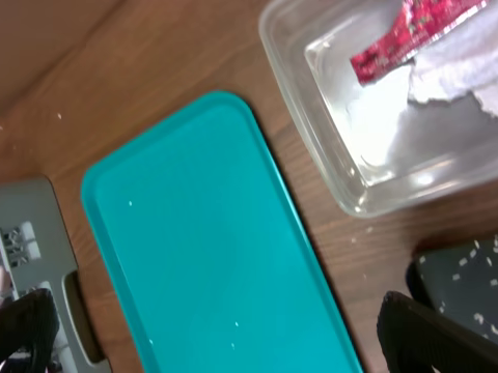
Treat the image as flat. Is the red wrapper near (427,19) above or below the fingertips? above
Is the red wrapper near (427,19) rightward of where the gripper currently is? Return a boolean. true
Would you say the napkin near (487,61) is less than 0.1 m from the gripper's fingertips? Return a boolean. false
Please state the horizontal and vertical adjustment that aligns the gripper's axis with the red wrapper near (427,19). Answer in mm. 170 right / 81 up
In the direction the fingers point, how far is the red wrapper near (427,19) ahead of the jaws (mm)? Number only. 231
